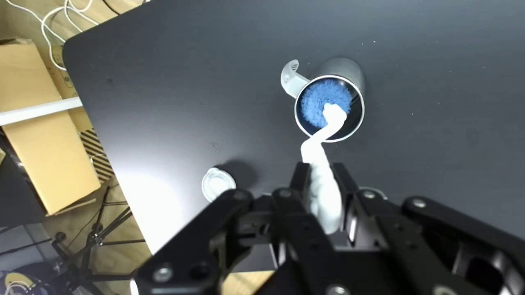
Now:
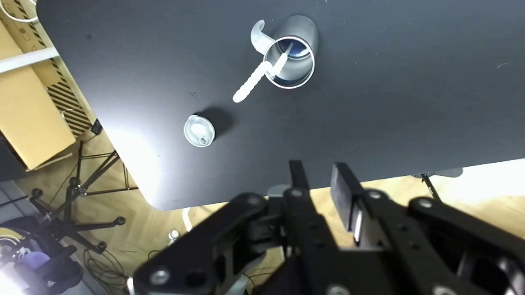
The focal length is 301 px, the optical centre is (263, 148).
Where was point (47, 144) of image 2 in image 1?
[71, 188]
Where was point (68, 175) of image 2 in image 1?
[89, 221]
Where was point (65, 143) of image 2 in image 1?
[90, 188]
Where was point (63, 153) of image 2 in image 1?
[86, 199]
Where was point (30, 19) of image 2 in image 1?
hidden
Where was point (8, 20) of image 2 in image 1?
[56, 69]
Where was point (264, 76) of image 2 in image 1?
[295, 124]
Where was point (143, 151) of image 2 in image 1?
[156, 206]
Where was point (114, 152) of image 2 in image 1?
hidden
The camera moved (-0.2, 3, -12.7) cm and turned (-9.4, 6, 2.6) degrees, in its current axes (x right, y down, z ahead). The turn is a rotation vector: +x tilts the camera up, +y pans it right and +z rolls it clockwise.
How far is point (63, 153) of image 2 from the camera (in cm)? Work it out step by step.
In image 1: (86, 199)
Lens distortion: small
Corrected for the turn = (86, 199) rotated by (9.4, -6, -2.6) degrees = (46, 160)
Disparity in x = 46 - 63 = -17 px
Pixels from centre = 46 - 263 = -217 px
Depth = (focal length · move right - pixels from centre · move ahead) / disparity = (301 · (-0.2) - (-217) · (-12.7)) / (-17) = (-60.2 - 2755.9) / (-17) = -2816.1 / (-17) = 165.7 cm
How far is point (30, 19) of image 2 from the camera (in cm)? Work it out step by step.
In image 1: hidden, so can't triangulate
Depth by eye ≈ 149.6 cm
